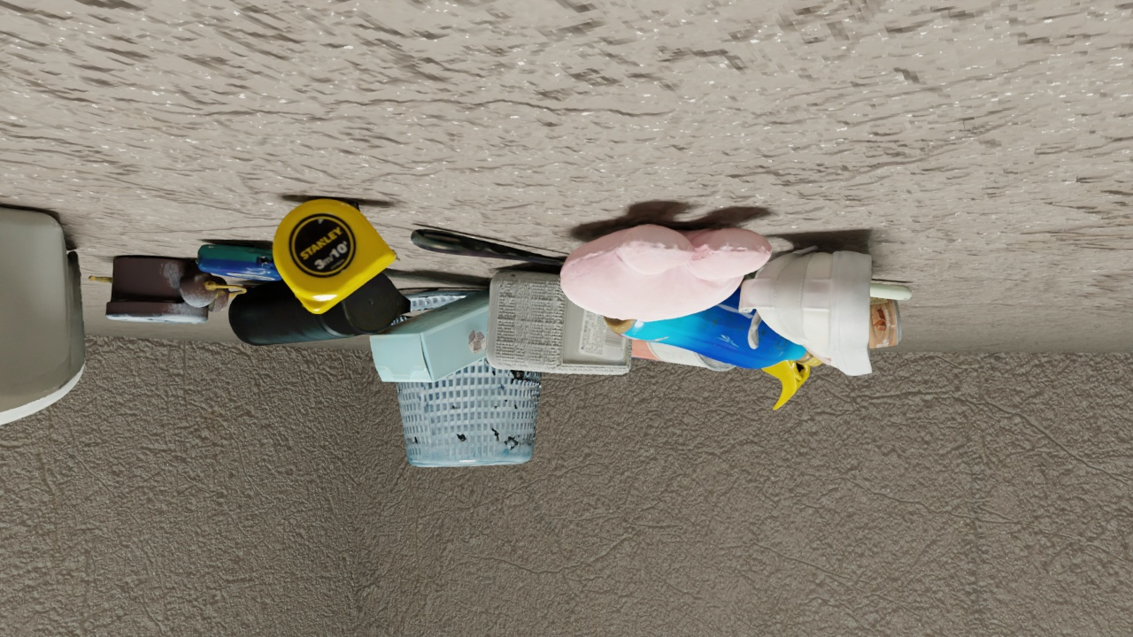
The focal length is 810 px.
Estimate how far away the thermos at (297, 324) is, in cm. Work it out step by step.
Opposite edges: (228, 316), (409, 302)
Real span parallel to the image plane ≈ 18.4 cm
Apparent span = √((409 − 228)² + (316 − 302)²) = 182 px
Distance from the camera = focal length × real span ÷ apparent span = 810 × 18.4 ÷ 182 = 81.9 cm
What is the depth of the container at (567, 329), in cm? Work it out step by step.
Opposite edges: (486, 341), (629, 341)
Real span parallel to the image plane ≈ 12.4 cm
Apparent span = 629 − 486 = 143 px
Distance from the camera = focal length × real span ÷ apparent span = 810 × 12.4 ÷ 143 = 70.2 cm
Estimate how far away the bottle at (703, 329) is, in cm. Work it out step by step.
Opposite edges: (623, 334), (806, 352)
Real span parallel to the image plane ≈ 15.2 cm
Apparent span = √((806 − 623)² + (352 − 334)²) = 184 px
Distance from the camera = focal length × real span ÷ apparent span = 810 × 15.2 ÷ 184 = 66.9 cm
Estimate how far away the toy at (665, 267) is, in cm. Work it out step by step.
Opposite edges: (565, 259), (762, 267)
Real span parallel to the image plane ≈ 12.5 cm
Apparent span = √((762 − 565)² + (267 − 259)²) = 197 px
Distance from the camera = focal length × real span ÷ apparent span = 810 × 12.5 ÷ 197 = 51.4 cm
